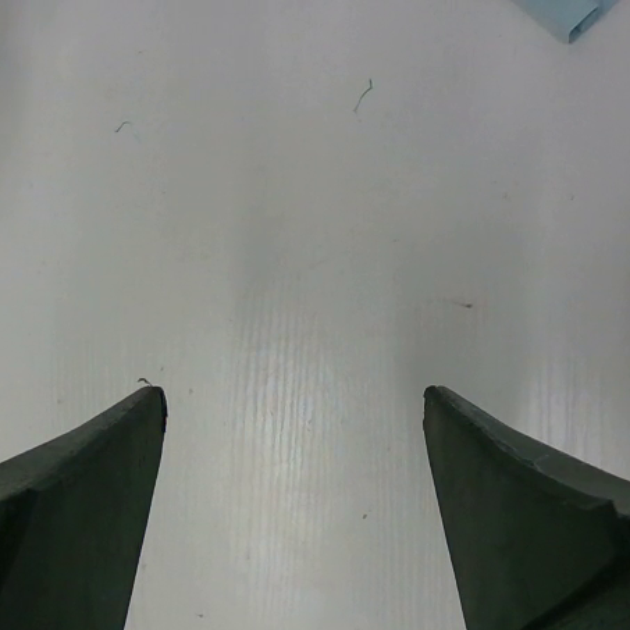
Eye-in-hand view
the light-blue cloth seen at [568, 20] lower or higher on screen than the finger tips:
higher
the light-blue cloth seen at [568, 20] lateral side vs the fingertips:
right
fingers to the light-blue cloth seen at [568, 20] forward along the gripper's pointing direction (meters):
0.159
